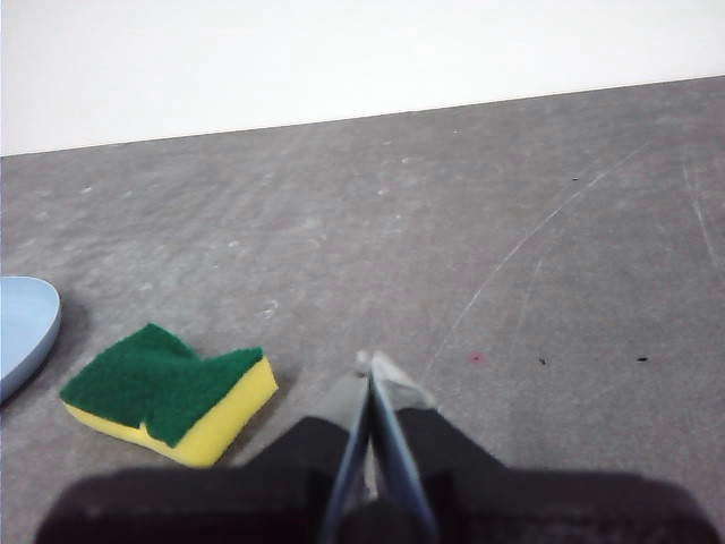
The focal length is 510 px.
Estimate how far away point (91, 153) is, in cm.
84.2
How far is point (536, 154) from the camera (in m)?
0.554
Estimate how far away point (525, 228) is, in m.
0.427
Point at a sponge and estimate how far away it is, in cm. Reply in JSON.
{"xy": [150, 393], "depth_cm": 27.8}
